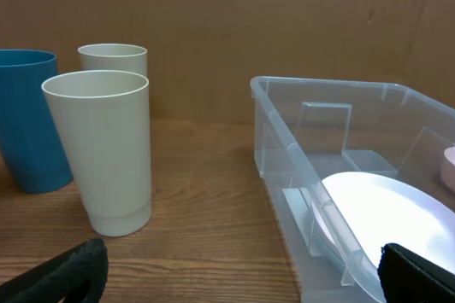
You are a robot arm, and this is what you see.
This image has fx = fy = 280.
Determine the lateral and vertical displacement of the end effector required to align it with the separate blue cup at (9, 72) in the tool frame. I need it in cm. A rough figure will do. Digits only. Positive means right and up.
-24, 2
Please report the distance between the fingertips and the pale plate at (392, 213). I need it in cm. A rough figure will do. Digits only.
32
Is the white cup at (97, 98) sitting left or right of the fingertips?
left
What lateral correction lines the TCP up with the container at (339, 126)? I need it in cm. A rough figure will do. Digits only. Use signs: + is right.
17
